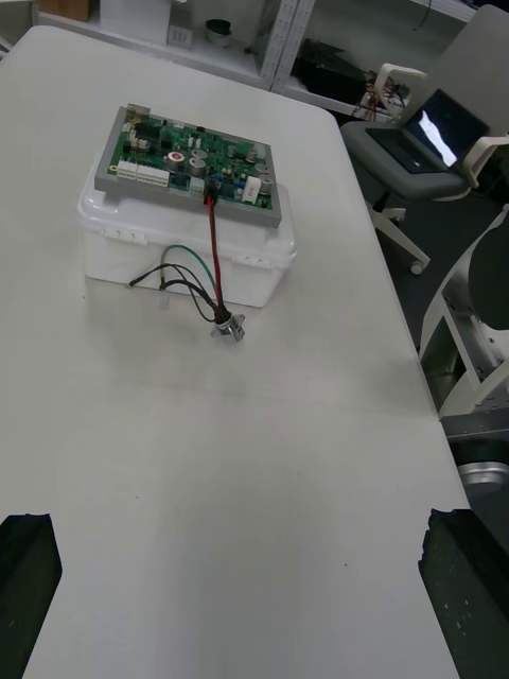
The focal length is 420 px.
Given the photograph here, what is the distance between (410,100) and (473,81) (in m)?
0.27

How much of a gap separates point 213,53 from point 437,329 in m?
2.95

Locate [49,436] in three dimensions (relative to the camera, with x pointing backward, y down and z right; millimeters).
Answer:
(-389, 93, -190)

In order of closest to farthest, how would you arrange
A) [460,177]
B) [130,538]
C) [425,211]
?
1. [130,538]
2. [460,177]
3. [425,211]

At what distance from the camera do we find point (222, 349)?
515 millimetres

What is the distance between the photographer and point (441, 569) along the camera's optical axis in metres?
0.10

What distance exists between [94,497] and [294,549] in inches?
7.54

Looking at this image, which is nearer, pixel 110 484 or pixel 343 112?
pixel 110 484

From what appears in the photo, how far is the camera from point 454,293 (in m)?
0.50

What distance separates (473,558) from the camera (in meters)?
0.09

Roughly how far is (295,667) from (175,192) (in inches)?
17.48

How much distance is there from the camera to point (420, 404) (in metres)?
0.56

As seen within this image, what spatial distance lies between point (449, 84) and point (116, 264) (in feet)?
6.00

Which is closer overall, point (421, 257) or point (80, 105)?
point (80, 105)

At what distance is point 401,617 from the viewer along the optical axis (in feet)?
1.26

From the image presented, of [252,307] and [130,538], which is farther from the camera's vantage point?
[252,307]

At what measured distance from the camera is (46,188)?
0.60 m

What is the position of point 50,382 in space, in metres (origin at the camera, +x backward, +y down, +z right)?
(-0.423, 0.046, -0.205)

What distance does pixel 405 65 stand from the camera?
113.83 inches

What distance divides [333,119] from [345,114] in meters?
2.25

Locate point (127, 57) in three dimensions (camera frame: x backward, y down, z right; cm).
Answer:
(-95.7, -65.2, -28.6)

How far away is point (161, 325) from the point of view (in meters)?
0.51

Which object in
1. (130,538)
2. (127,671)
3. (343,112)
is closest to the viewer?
(127,671)
